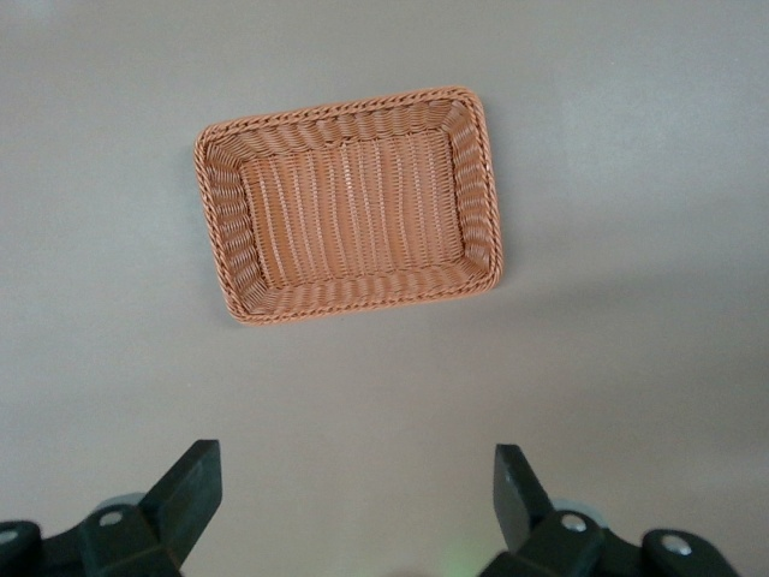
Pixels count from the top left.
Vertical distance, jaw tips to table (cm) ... 47.2
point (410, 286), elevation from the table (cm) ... 4.1
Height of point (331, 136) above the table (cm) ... 2.1
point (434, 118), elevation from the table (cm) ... 2.5
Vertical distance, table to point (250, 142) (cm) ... 3.4
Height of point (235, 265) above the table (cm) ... 4.3
